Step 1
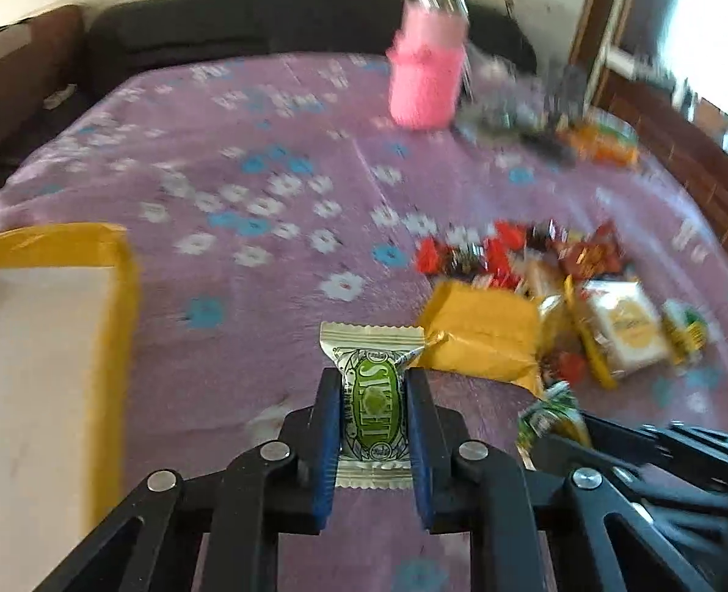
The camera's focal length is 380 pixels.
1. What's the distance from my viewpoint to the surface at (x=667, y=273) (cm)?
28.1
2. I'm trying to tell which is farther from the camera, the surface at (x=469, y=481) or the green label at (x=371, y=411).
green label at (x=371, y=411)
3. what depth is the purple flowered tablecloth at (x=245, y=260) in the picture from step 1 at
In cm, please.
24.0
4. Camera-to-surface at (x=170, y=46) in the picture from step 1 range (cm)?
105.8
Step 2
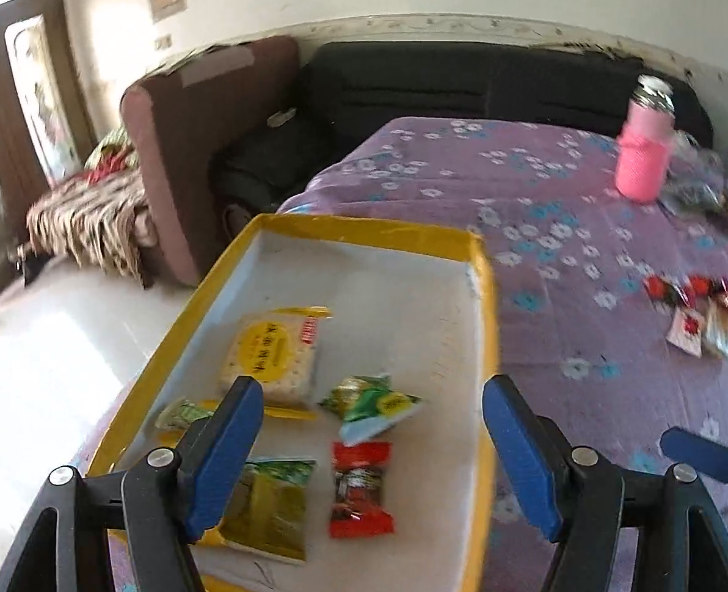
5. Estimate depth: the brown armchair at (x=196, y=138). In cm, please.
119.4
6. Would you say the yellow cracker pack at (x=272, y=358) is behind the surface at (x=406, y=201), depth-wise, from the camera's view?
no
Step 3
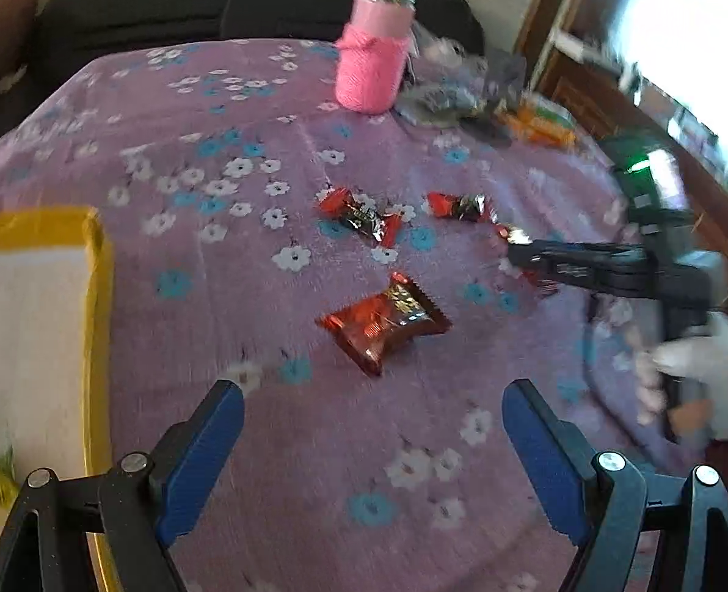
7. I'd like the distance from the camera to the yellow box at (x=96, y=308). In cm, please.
16.5
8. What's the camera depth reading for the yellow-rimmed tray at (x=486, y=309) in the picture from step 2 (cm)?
27.4
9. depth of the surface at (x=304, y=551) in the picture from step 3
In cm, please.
15.1
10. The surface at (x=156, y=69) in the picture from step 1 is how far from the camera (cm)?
109.0
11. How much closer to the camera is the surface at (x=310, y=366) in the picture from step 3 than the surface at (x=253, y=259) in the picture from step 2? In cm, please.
14.5
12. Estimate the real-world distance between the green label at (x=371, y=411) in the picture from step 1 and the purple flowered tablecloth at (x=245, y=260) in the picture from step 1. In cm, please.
16.7
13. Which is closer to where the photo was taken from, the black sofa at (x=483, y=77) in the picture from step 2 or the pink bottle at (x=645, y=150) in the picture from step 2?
pink bottle
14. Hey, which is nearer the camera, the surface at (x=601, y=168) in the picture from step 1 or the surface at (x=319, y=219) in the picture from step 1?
surface at (x=319, y=219) in the picture from step 1
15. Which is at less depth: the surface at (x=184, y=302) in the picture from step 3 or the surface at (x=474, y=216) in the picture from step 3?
surface at (x=184, y=302) in the picture from step 3
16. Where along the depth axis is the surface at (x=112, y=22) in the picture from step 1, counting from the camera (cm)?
93.9
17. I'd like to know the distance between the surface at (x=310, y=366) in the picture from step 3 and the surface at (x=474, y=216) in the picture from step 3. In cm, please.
20.7
